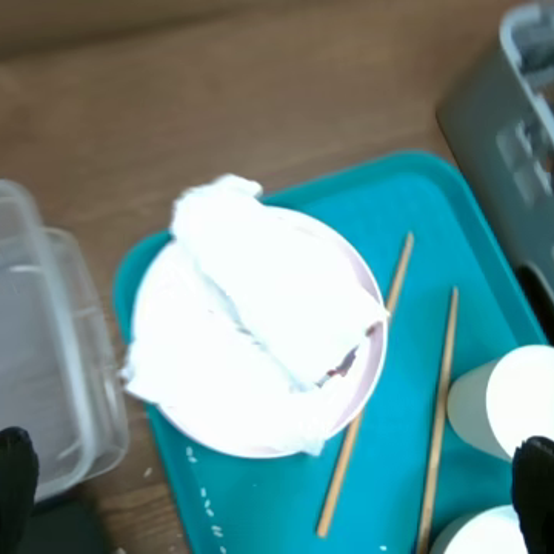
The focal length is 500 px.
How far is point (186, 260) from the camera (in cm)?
37.7
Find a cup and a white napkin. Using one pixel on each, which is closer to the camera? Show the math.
Cup: at (523, 397), depth ≈ 30.6 cm
White napkin: at (239, 356), depth ≈ 37.8 cm
Depths: 30.6 < 37.8
Answer: cup
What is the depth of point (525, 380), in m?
0.309
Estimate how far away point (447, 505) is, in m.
0.364
